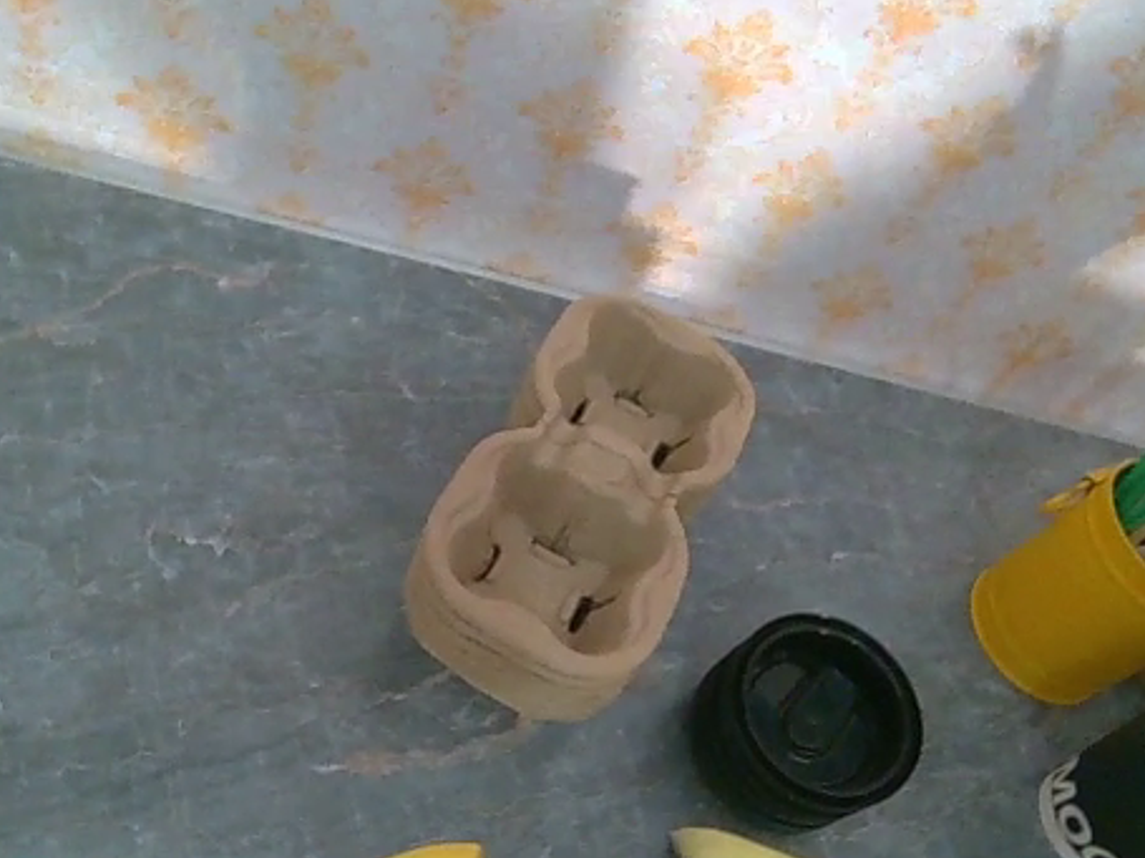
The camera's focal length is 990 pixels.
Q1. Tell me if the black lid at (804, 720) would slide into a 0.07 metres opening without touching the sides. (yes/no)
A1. No

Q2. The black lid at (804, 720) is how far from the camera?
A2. 0.446 metres

